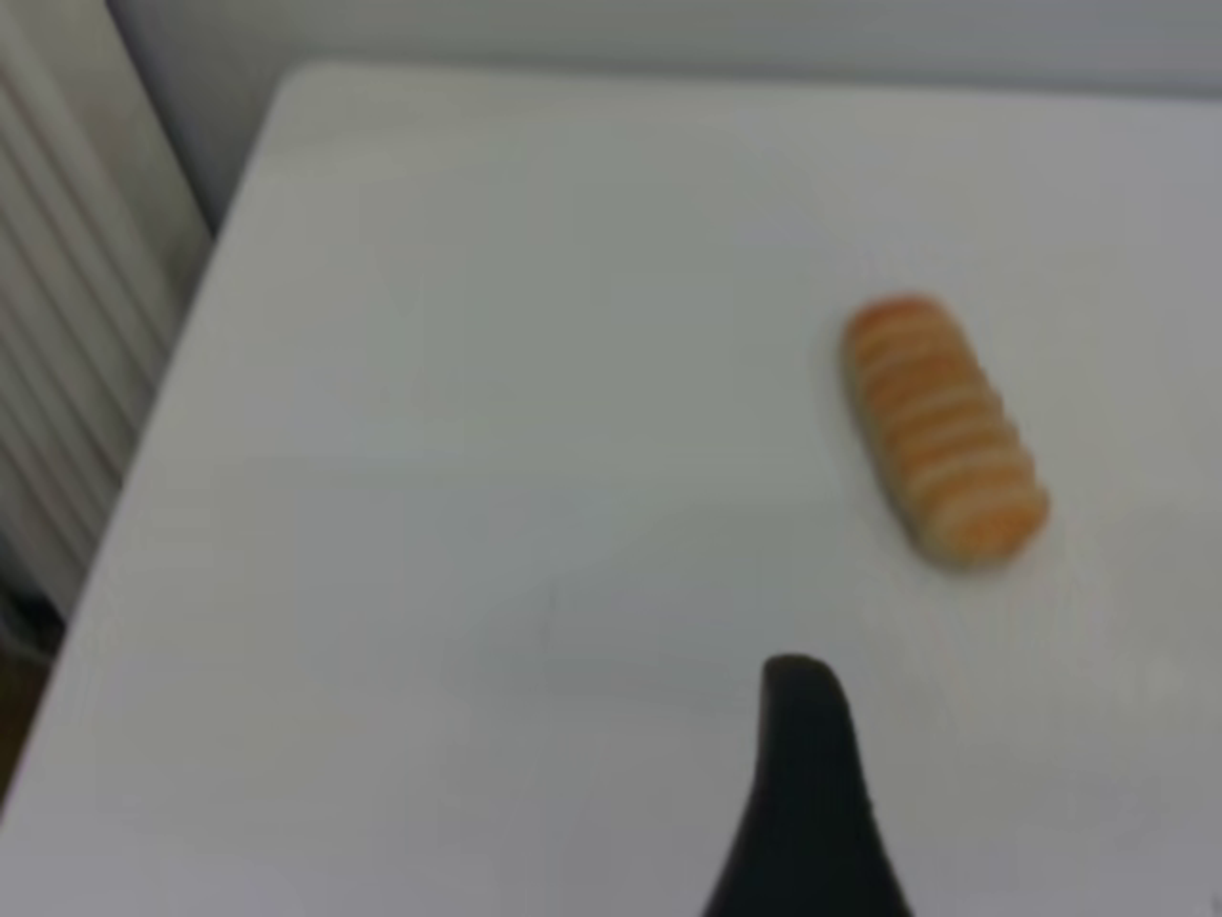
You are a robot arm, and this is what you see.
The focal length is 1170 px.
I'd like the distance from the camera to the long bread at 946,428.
53.3 cm

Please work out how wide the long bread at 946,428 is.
6.5 cm

